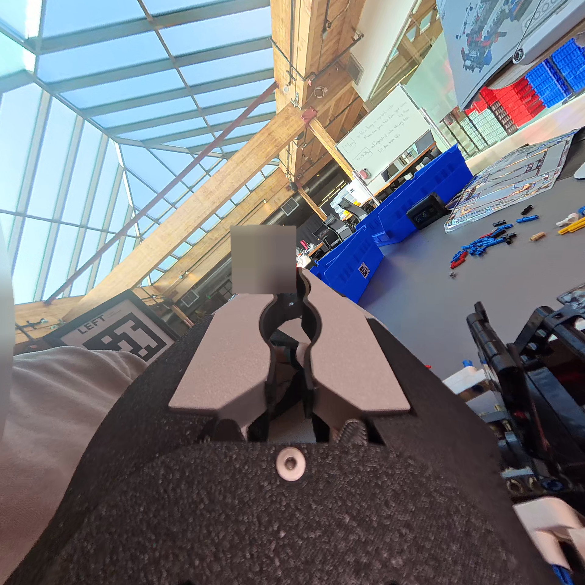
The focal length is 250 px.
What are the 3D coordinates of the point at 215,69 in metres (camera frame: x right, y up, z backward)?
(-1.461, 4.216, -4.643)

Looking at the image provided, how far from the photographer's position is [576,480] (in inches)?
3.26

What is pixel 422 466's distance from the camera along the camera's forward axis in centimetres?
5.0

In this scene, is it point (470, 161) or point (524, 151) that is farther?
point (470, 161)

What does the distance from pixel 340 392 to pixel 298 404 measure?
32.8cm

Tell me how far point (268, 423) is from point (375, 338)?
35.7cm

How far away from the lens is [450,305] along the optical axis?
29.0 centimetres

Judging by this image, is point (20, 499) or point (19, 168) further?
point (19, 168)

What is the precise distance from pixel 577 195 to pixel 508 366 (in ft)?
1.166

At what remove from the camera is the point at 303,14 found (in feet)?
11.310

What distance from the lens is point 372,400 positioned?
0.216 ft

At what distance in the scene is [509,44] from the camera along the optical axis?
301mm

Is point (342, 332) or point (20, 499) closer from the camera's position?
point (342, 332)

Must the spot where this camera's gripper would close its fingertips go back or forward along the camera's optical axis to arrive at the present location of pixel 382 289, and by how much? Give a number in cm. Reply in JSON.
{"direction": "forward", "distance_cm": 33.7}

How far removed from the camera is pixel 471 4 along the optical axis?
335 millimetres

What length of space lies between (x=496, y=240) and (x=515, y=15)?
0.260 meters

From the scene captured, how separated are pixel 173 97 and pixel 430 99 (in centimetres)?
490.0

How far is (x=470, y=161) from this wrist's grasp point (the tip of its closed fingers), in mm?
5932

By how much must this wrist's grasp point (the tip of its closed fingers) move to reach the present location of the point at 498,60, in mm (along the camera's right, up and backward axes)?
(266, 285, -164)

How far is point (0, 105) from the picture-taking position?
347.6 cm

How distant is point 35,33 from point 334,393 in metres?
5.744

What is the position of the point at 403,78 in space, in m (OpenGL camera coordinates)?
(2.126, 4.092, -4.686)

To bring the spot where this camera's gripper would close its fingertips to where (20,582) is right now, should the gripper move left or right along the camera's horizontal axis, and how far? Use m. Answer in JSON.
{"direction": "left", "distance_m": 0.043}

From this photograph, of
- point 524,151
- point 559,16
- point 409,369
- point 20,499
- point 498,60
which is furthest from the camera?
point 524,151

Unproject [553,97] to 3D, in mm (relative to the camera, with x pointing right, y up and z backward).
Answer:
(3563, 2663, -3355)

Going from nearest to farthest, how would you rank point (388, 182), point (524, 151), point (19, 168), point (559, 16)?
point (559, 16) < point (524, 151) < point (388, 182) < point (19, 168)

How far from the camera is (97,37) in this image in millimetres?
3544
